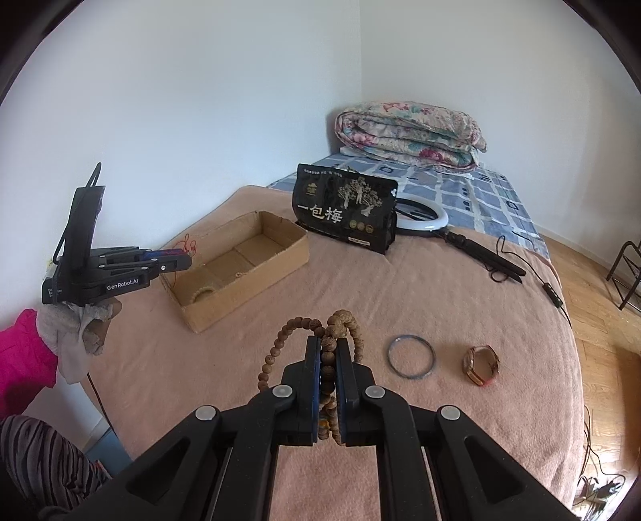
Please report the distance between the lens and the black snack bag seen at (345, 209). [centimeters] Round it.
Approximately 50 cm.
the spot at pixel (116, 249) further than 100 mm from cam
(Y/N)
Y.
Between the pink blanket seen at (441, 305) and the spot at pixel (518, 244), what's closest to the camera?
The pink blanket seen at (441, 305).
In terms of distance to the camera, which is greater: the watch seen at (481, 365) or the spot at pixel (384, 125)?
The spot at pixel (384, 125).
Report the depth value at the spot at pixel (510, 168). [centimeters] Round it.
Approximately 112 cm.
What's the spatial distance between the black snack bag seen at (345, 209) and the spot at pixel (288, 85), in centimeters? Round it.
Approximately 68 cm.
